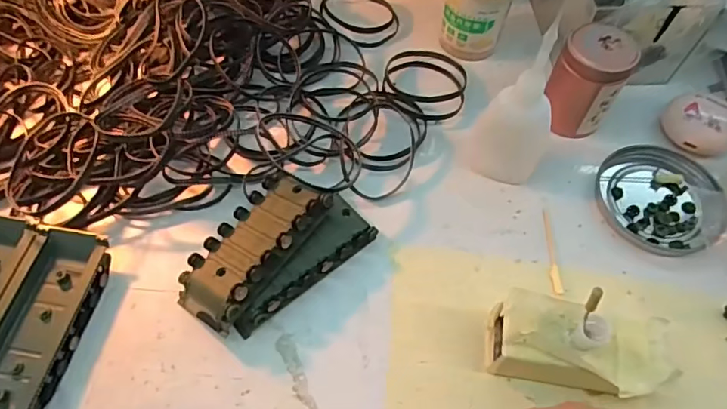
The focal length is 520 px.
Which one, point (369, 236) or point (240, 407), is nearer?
point (240, 407)

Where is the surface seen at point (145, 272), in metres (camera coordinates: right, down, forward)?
(-0.129, 0.040, 0.310)

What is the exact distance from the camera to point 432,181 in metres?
0.35

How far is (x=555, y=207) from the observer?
0.34 meters

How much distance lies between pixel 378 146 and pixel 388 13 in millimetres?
136

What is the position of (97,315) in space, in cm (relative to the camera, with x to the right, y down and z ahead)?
(-15.0, 6.3, 29.6)

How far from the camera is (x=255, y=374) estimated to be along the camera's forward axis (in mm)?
280

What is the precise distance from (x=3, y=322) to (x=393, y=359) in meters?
0.21

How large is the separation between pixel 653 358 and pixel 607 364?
23 millimetres

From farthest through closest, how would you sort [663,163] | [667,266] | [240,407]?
1. [663,163]
2. [667,266]
3. [240,407]

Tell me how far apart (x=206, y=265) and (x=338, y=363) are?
0.09 m

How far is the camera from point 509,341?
0.26 metres

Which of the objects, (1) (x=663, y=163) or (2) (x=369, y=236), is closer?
(2) (x=369, y=236)

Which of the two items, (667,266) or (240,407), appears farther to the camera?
(667,266)

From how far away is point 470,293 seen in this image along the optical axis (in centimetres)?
30.2

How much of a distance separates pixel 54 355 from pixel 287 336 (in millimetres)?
119

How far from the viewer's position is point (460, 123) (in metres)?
0.38

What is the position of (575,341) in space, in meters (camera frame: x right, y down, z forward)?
(0.104, 0.067, 0.257)

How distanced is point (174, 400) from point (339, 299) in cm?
10.2

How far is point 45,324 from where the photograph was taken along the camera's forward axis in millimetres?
285

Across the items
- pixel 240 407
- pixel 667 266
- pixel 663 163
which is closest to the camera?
pixel 240 407

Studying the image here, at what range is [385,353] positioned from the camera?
0.936 ft

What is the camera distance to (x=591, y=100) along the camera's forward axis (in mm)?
339
